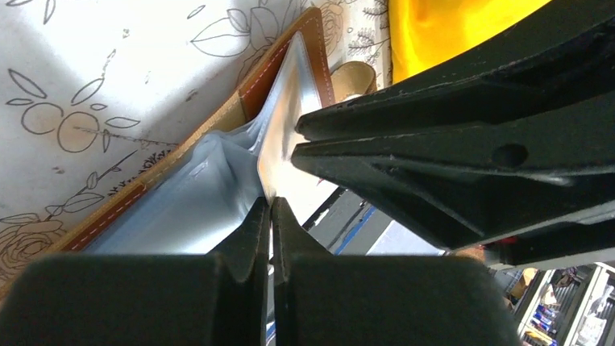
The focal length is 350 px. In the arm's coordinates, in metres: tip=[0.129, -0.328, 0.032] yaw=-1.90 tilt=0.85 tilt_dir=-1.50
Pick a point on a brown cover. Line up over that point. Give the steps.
Brown cover: pixel (273, 64)
Going straight down, the gripper lands at: (240, 178)
Error right in the picture ≈ 0.016 m
Error up in the picture ≈ 0.052 m
Picture right, in the arm's axes = (cos(yaw), sin(yaw)) = (cos(-1.90), sin(-1.90)) = (-0.323, -0.946)
Picture up, in the arm's axes = (-sin(yaw), cos(yaw)) = (0.946, -0.323)
Move = error right × picture right + error up × picture up = 0.016 × (-0.323, -0.946) + 0.052 × (0.946, -0.323) = (0.044, -0.032) m
Target = tip + move = (0.129, -0.328) + (0.044, -0.032) = (0.173, -0.360) m
Distance to move = √(0.044² + (-0.032)²) = 0.054 m
Lined up to begin with (within 0.02 m)? 0.054 ≥ 0.02, so no
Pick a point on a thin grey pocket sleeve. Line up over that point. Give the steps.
Thin grey pocket sleeve: pixel (289, 120)
Going straight down, the gripper lands at: (240, 178)
Error right in the picture ≈ 0.017 m
Error up in the picture ≈ 0.029 m
Picture right, in the arm's axes = (cos(yaw), sin(yaw)) = (cos(-1.90), sin(-1.90)) = (-0.323, -0.946)
Picture up, in the arm's axes = (-sin(yaw), cos(yaw)) = (0.946, -0.323)
Move = error right × picture right + error up × picture up = 0.017 × (-0.323, -0.946) + 0.029 × (0.946, -0.323) = (0.022, -0.025) m
Target = tip + move = (0.129, -0.328) + (0.022, -0.025) = (0.151, -0.353) m
Distance to move = √(0.022² + (-0.025)²) = 0.033 m
Lined up to begin with (within 0.02 m)? 0.033 ≥ 0.02, so no
